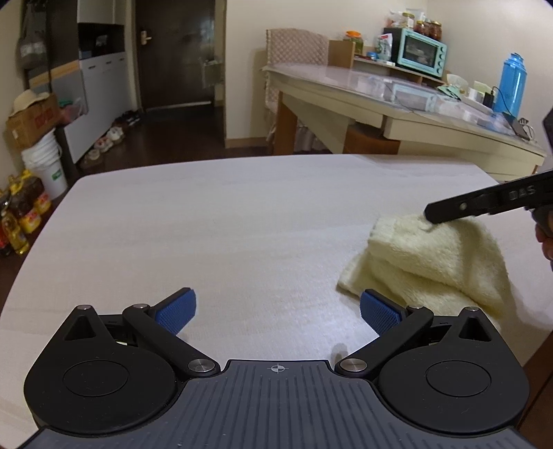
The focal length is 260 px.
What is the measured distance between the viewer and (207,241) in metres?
0.23

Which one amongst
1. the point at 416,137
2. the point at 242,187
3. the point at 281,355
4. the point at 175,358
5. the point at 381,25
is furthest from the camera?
the point at 381,25

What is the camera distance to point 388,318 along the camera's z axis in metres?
0.11

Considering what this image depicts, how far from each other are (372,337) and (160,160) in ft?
6.26

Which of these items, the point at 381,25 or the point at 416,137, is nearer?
the point at 416,137

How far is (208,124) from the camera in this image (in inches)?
90.21

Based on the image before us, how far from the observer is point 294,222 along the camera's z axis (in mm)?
264

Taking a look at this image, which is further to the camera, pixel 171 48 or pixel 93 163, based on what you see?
pixel 171 48

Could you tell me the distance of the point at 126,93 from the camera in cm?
230.9

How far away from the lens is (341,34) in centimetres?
139.7

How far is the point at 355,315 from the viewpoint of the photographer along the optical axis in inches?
7.13

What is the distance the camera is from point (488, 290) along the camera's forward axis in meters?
0.15

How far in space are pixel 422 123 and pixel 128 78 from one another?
125.07 inches

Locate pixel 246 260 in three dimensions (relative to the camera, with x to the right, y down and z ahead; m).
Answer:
(-0.027, 0.028, 0.218)

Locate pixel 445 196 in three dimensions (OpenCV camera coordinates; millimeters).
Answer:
(255, -48, 333)

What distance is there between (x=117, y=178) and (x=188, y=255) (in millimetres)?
204

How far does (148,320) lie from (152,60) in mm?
3368

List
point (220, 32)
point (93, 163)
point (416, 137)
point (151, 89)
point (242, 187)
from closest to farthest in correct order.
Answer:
point (242, 187) < point (416, 137) < point (93, 163) < point (220, 32) < point (151, 89)

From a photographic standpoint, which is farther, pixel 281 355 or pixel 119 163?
pixel 119 163

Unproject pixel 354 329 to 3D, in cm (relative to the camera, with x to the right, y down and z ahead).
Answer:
(5.5, 7.4, 17.2)

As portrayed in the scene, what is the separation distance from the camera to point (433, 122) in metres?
0.40

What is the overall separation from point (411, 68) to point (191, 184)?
1.87 metres

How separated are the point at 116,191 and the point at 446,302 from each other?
0.38m
